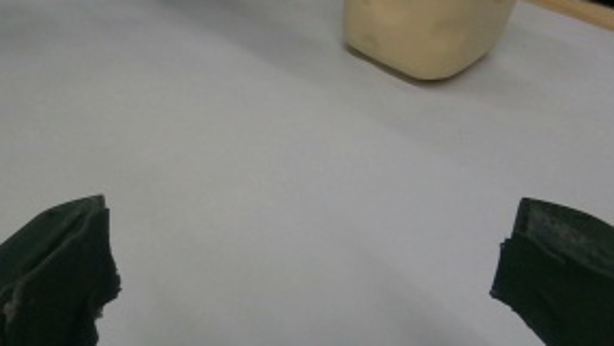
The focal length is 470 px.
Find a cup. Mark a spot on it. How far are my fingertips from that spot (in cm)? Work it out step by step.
Where the fingertips would meet: pixel (295, 231), depth ≈ 11.2 cm
Cup: pixel (432, 3), depth ≈ 24.4 cm
Ahead = object depth - fingertip depth = 24.4 - 11.2 = 13.2 cm
Right of the fingertips ≈ 8.3 cm
Down from the fingertips ≈ -11.0 cm
Straight-line distance = √(ahead² + right² + down²) = √(13.2² + 8.3² + (-11.0)²) = 19.1 cm
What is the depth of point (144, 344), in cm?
16.4
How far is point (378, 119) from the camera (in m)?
0.26
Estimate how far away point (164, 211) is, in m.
0.21
